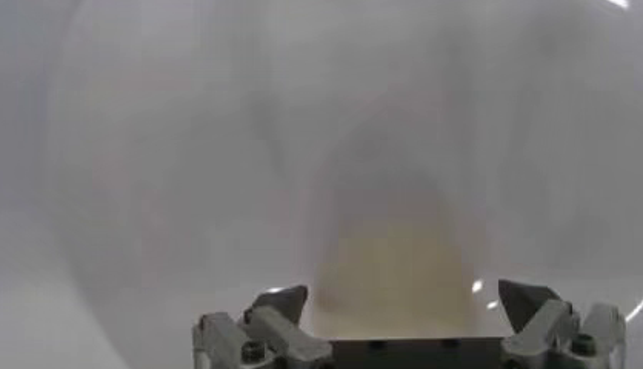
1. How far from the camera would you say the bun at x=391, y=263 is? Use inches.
10.2 inches
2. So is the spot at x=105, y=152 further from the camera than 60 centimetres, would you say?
no
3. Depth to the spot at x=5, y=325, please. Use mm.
286 millimetres
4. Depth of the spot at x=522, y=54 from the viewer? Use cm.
25.2 centimetres
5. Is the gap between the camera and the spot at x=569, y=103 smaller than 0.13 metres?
no
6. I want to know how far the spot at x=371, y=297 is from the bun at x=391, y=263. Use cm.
2.4 centimetres
